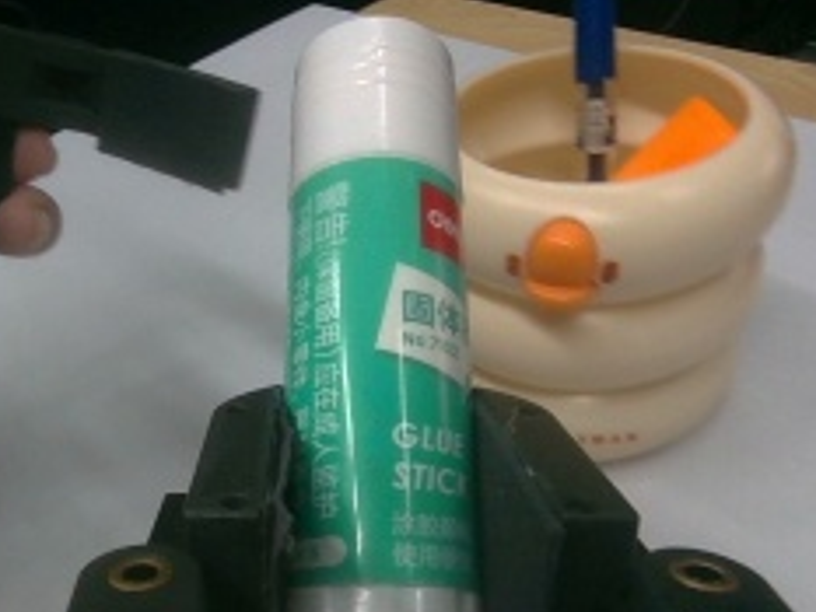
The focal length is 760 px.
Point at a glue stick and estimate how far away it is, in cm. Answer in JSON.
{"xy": [379, 575], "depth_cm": 7.6}
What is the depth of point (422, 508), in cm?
7.9
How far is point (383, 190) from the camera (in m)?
0.092
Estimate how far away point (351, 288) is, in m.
0.088
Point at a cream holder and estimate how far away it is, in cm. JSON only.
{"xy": [607, 347], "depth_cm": 20.2}
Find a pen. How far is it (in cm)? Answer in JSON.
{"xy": [593, 47], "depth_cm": 22.1}
